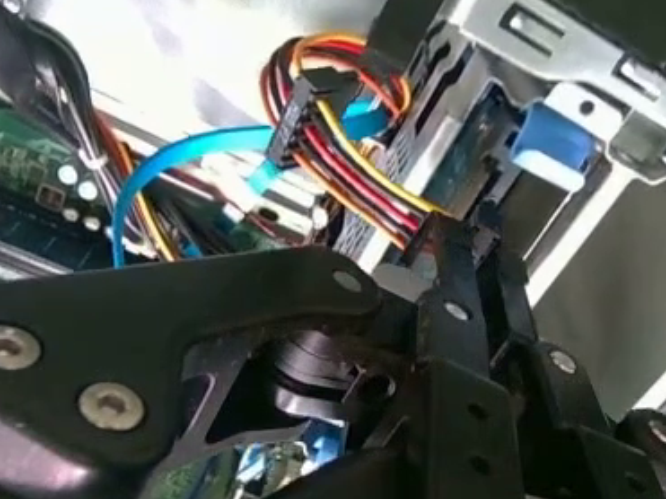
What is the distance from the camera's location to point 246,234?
28.8cm

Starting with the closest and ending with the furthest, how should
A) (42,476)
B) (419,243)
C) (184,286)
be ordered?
(42,476)
(184,286)
(419,243)

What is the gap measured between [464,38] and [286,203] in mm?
146

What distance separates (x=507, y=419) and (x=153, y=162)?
0.447 feet

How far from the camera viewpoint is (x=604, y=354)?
239 millimetres

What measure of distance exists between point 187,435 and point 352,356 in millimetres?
26

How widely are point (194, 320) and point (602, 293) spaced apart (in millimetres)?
205

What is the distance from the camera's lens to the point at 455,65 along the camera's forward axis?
0.19 meters

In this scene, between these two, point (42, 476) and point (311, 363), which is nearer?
point (42, 476)

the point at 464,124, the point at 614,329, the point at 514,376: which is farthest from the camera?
the point at 614,329

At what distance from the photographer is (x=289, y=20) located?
0.30m

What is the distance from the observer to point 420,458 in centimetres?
7.8

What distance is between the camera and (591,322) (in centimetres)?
25.5

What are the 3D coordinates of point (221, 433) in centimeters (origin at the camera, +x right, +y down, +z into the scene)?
(-1.6, 2.6, 10.1)

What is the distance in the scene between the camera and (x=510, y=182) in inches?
6.37

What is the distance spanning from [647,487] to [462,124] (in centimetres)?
9.7

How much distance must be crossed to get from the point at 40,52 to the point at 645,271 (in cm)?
20.3

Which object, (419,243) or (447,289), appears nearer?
(447,289)

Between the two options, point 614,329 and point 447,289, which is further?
point 614,329

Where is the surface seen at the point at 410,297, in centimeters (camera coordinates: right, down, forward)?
(1.3, 0.8, 12.2)

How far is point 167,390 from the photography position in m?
0.08

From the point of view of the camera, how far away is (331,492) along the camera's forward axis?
0.07 m

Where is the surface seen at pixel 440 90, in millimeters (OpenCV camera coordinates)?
(30, -43, 198)
